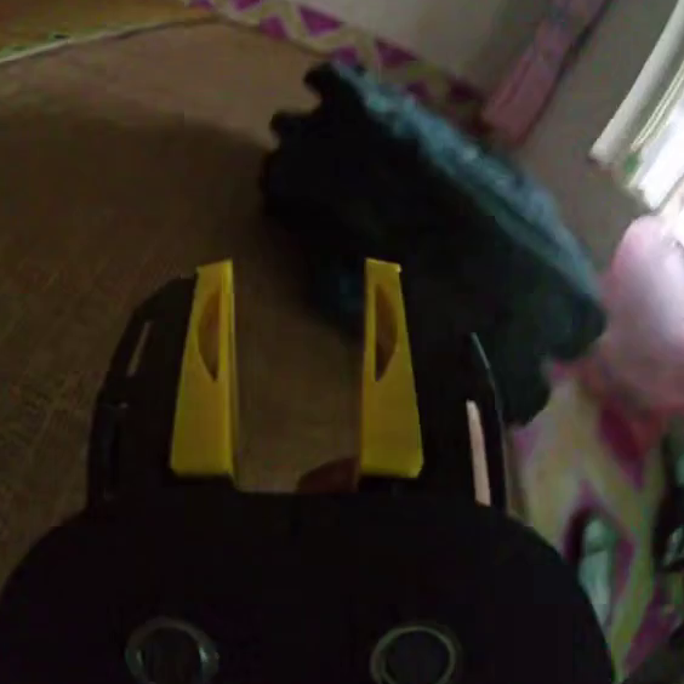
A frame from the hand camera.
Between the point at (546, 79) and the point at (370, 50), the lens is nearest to the point at (546, 79).
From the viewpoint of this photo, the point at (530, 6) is 1.34 m away.
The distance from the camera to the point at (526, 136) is 1.70 m.
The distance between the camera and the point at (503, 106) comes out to 1.63 m.
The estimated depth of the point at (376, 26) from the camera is 1.56 m.
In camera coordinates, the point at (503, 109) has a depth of 1.64 m.
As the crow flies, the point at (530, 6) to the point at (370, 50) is 1.21 m.
